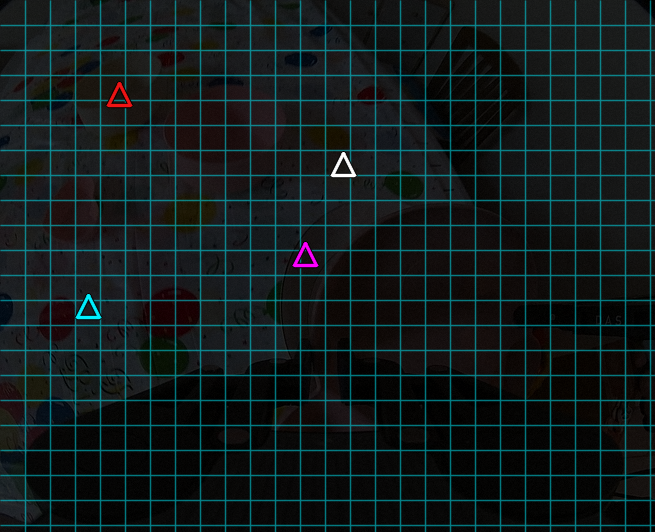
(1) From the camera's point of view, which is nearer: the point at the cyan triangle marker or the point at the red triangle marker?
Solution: Looks like the point at the cyan triangle marker.
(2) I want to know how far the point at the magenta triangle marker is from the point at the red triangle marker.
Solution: About 0.335 metres.
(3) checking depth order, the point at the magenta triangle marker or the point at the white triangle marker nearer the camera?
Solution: The point at the magenta triangle marker, it seems.
